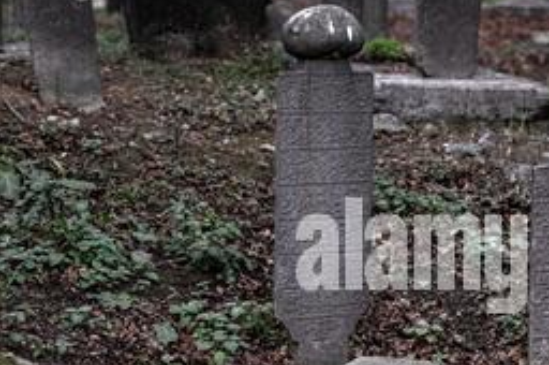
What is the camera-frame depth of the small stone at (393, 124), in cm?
1050.8
